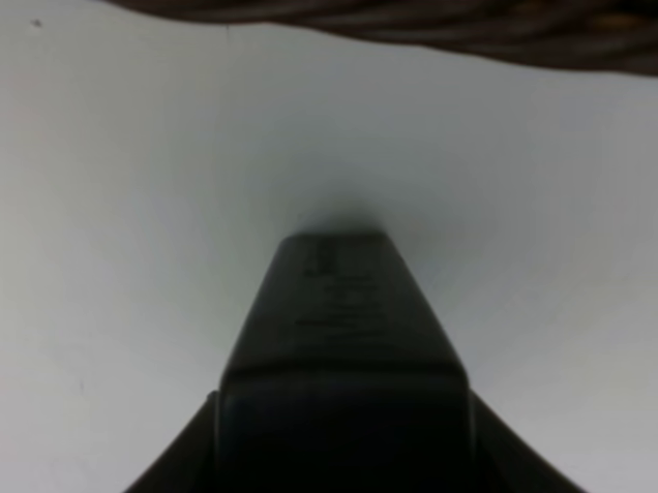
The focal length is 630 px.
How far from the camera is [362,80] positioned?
16.2 centimetres

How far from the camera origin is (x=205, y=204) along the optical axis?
0.167 metres

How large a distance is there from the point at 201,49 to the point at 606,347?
138 millimetres

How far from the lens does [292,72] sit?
0.161 metres

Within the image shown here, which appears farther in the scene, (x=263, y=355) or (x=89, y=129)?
(x=89, y=129)

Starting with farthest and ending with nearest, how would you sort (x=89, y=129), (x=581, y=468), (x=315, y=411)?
(x=581, y=468), (x=89, y=129), (x=315, y=411)

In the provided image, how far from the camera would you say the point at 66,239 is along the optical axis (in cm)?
16.8

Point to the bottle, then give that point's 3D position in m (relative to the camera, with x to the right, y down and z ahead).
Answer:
(344, 330), at (0.002, 0.012, 0.090)

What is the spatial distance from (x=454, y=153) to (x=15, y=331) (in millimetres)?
128

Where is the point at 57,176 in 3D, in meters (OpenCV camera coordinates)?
(-0.070, -0.018, 0.165)

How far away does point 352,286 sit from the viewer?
0.366 ft

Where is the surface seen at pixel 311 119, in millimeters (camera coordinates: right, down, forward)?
(-4, -33, 164)

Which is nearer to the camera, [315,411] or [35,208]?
[315,411]

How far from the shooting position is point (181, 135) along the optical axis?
0.536 feet

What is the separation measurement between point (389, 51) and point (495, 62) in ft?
0.090

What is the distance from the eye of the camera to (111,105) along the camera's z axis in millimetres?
161

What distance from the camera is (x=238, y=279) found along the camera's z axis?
17.2 cm

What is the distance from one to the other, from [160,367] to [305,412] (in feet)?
0.362
